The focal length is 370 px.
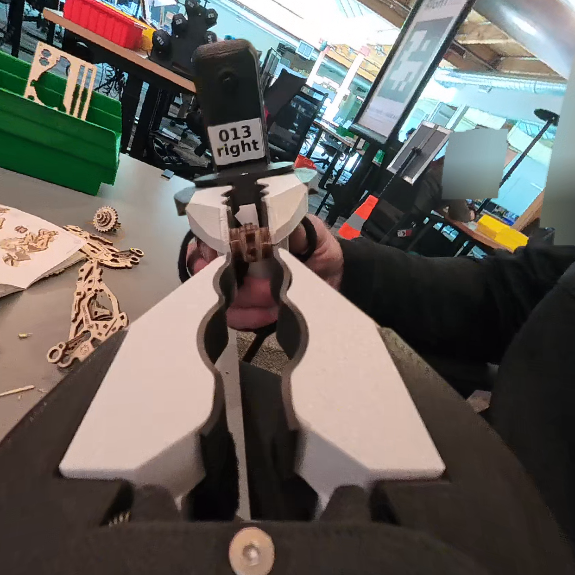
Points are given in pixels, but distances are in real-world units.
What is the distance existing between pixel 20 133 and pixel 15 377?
36.1cm

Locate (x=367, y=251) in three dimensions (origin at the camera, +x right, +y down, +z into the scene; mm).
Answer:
(78, -35, 377)

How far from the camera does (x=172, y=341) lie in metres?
0.09

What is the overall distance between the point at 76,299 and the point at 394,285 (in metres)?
0.29

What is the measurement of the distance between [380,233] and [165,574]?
2781mm

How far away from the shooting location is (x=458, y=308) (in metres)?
0.39

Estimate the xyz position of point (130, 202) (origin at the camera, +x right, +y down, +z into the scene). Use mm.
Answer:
(-250, -135, 578)

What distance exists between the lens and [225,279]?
117mm

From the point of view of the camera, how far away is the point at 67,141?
47.4 centimetres

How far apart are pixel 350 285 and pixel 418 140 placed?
2.04 meters

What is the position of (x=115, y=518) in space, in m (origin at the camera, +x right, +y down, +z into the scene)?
(-0.027, 0.037, 0.056)

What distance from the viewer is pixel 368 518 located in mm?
57

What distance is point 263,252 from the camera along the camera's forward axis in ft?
0.49

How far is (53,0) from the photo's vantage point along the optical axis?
3.88m

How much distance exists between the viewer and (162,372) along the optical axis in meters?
0.08

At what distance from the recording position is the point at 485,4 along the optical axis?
408.1 cm
